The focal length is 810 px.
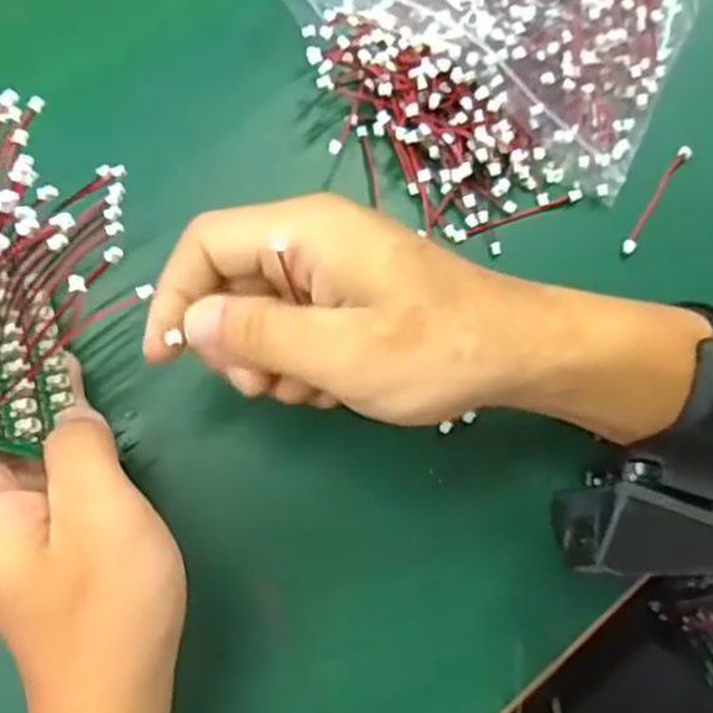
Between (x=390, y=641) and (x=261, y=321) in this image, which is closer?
(x=261, y=321)

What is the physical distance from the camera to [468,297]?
24.2 centimetres

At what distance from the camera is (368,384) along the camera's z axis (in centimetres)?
23.9

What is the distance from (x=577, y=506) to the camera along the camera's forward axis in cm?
27.1

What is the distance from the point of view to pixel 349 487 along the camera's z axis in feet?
1.060

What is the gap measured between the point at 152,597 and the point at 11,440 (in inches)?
2.71

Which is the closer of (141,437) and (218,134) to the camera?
(141,437)

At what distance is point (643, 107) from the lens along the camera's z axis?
0.368 meters

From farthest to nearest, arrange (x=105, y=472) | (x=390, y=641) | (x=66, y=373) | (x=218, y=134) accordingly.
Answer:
(x=218, y=134)
(x=390, y=641)
(x=66, y=373)
(x=105, y=472)

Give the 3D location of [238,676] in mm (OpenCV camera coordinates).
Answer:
(-45, 123, 297)

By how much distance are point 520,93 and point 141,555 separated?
23.7cm

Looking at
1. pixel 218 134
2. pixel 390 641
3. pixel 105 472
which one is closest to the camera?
pixel 105 472

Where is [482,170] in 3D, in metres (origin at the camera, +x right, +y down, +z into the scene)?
(0.051, -0.075, 0.348)

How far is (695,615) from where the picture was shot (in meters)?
0.723

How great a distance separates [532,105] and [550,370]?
0.471 ft

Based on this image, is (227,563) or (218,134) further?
(218,134)

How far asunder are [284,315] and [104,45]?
91.6 centimetres

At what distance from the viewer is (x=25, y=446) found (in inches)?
9.89

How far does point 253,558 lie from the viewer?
1.016 ft

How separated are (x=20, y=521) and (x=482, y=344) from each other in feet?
0.465

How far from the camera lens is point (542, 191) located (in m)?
0.358

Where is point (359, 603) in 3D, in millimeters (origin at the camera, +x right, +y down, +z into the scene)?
(1, 100, 317)

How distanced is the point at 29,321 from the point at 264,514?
0.114m
